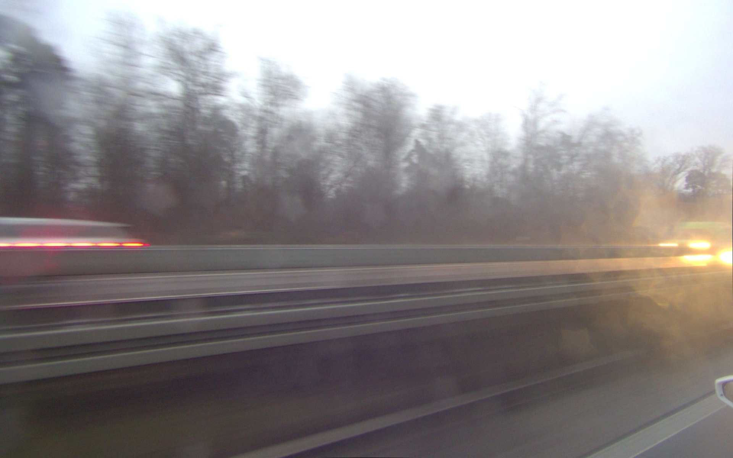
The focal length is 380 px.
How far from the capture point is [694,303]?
21.4 feet

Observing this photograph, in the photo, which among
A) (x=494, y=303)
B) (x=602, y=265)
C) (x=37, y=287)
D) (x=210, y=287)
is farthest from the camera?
(x=602, y=265)

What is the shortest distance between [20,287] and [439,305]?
11.9ft

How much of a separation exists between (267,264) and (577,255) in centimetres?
482

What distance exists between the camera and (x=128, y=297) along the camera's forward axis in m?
3.16

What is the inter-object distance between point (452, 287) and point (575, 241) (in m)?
2.78

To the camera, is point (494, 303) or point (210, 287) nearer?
point (210, 287)

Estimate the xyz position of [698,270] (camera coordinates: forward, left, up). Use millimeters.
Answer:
(8173, -7168, -816)

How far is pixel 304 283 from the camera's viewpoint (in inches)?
158

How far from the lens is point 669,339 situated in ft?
16.6

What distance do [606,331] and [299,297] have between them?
4.13m

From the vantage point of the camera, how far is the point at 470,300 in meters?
4.43

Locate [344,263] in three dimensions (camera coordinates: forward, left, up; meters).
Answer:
(3.84, 0.25, -0.31)

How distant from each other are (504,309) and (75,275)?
14.2 feet

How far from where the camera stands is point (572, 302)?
17.8 ft

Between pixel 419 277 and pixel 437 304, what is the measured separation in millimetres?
701

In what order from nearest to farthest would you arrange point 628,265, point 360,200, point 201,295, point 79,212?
point 201,295 < point 628,265 < point 79,212 < point 360,200

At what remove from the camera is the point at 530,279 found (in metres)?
6.18

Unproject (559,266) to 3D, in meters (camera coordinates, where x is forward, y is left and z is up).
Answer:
(6.13, -3.10, -0.54)

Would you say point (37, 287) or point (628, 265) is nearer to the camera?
point (37, 287)

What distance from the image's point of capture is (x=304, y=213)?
101 feet

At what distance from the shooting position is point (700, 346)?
5491 mm

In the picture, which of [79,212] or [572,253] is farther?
[79,212]
